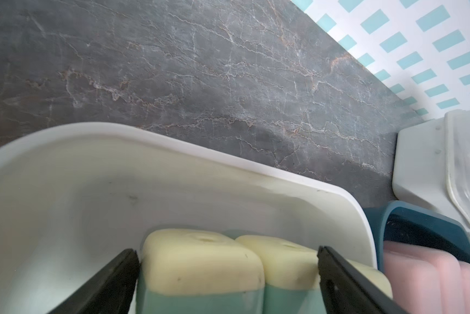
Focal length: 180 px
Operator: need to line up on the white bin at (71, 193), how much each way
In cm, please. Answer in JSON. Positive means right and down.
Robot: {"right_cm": -10.0, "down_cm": -1.7}
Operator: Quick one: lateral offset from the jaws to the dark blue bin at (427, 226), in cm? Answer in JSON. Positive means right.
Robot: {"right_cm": 28.1}
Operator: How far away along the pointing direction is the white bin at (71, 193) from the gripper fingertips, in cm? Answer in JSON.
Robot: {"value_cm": 3.2}
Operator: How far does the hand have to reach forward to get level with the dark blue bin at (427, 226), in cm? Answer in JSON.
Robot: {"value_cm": 13.0}
